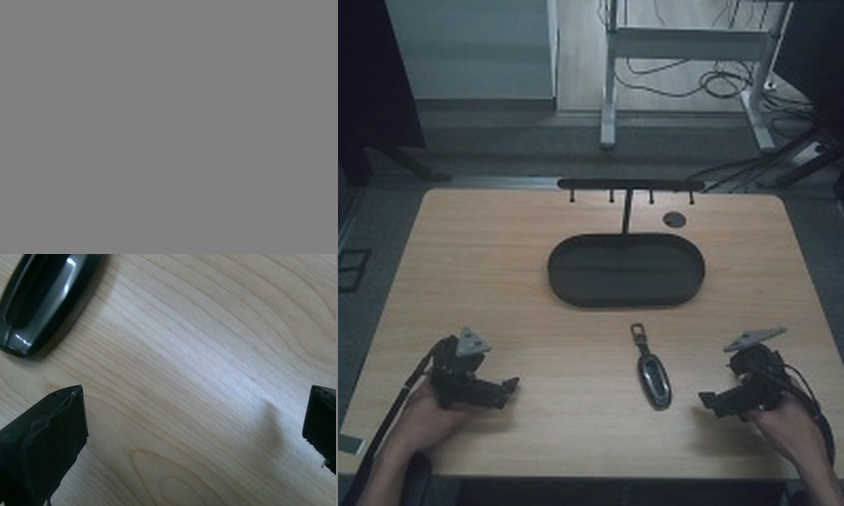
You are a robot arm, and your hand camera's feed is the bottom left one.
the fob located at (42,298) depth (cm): 12
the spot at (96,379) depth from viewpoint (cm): 12
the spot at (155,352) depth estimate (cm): 12
